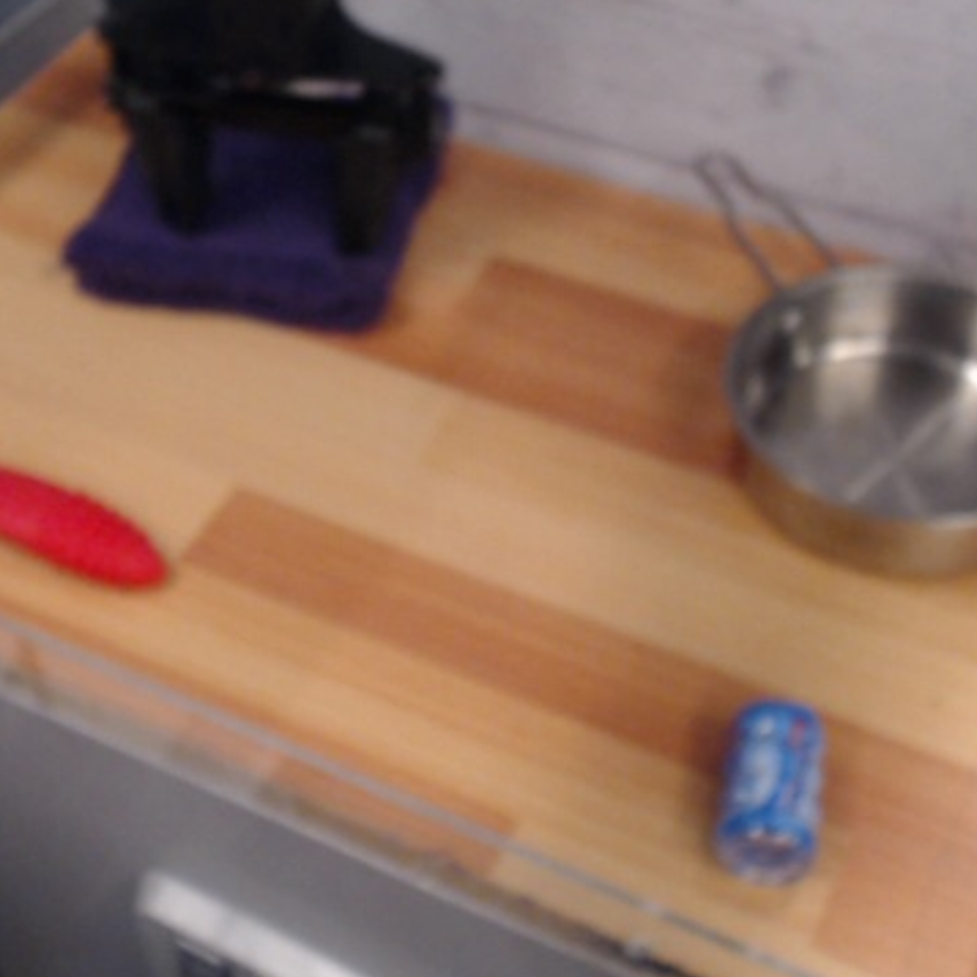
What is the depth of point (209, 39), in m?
0.481
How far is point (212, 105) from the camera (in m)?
0.494
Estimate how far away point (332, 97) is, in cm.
49.5
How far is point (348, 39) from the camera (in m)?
0.485
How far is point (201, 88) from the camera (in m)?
0.495
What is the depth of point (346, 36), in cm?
48.6
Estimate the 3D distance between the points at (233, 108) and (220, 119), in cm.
0.6
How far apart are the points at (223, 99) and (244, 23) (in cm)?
3.3
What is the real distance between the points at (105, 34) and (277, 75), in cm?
5.3
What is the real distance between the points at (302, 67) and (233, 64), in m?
0.020
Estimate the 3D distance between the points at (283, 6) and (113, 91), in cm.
6.8
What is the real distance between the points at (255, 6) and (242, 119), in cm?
4.4
